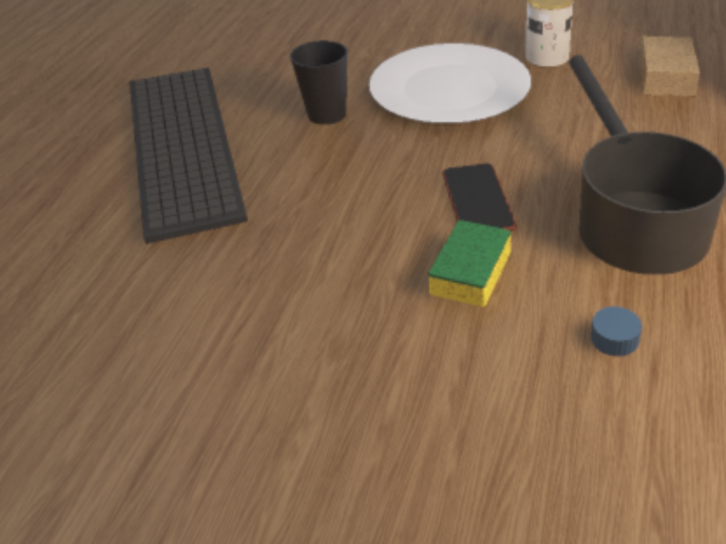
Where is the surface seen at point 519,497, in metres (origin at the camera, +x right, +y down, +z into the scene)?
(0.143, 0.206, 0.762)

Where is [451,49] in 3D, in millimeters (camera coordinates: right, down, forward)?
(151, -382, 1405)

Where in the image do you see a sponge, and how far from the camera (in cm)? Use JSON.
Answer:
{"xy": [470, 264], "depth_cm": 95.4}

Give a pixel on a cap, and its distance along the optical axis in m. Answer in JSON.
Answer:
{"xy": [616, 332], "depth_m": 0.867}

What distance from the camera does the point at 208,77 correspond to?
54.79 inches

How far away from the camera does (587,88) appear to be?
1.089 m

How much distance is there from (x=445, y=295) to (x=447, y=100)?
45.1 cm

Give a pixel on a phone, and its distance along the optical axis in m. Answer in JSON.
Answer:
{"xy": [479, 196], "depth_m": 1.094}

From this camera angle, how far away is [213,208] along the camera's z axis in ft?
3.643

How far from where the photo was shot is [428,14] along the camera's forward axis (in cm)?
154.6

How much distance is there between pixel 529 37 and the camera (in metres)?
1.340

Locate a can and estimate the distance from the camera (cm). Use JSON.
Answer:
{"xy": [548, 28], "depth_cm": 130.7}

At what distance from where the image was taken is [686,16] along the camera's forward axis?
1.463m

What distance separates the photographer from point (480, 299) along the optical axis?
0.940m

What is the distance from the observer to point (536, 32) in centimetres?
132.0
